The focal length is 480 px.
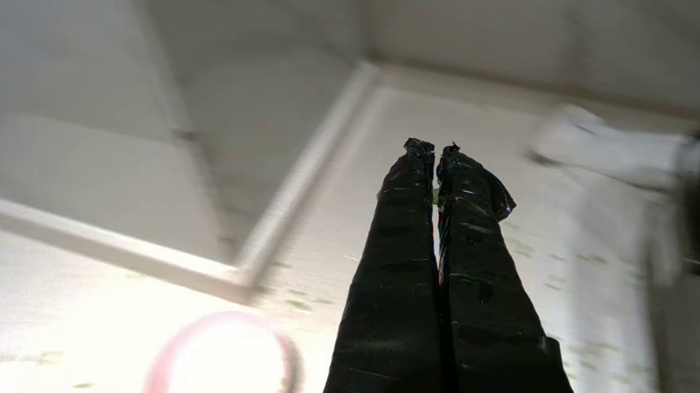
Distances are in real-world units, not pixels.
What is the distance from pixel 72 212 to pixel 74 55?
23.0cm

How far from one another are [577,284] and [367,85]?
0.349m

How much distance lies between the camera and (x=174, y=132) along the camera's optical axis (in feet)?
1.113

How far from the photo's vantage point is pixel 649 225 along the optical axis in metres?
0.492

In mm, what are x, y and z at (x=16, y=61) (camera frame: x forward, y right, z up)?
(350, -232, 94)

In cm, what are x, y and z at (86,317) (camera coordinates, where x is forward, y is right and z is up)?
(47.3, -25.2, -11.6)

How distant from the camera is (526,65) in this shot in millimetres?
599

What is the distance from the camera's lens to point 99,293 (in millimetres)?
486

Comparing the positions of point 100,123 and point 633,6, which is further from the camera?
point 633,6

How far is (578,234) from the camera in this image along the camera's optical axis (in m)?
0.487

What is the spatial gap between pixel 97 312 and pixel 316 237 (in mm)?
220

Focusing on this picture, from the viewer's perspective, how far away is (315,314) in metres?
0.436

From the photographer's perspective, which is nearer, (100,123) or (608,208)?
(100,123)

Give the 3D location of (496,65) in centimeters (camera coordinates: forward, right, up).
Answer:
(61.0, 19.0, 16.9)

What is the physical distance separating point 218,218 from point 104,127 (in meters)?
0.107

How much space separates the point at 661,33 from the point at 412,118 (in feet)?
0.996

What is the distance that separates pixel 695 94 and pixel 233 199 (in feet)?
1.860

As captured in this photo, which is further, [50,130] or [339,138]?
[339,138]

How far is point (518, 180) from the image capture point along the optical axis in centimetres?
53.9

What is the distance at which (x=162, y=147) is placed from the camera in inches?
14.08

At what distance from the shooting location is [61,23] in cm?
30.4
